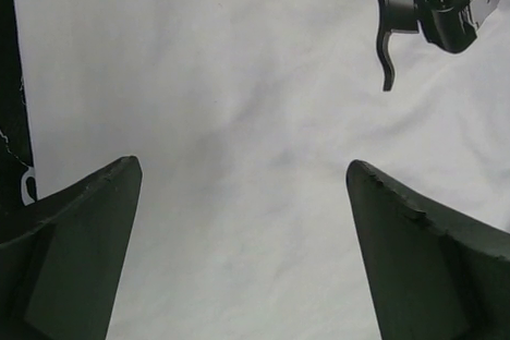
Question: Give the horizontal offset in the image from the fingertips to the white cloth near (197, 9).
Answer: Looks like 2.4 cm to the left.

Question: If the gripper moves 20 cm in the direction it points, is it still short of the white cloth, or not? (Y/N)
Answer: N

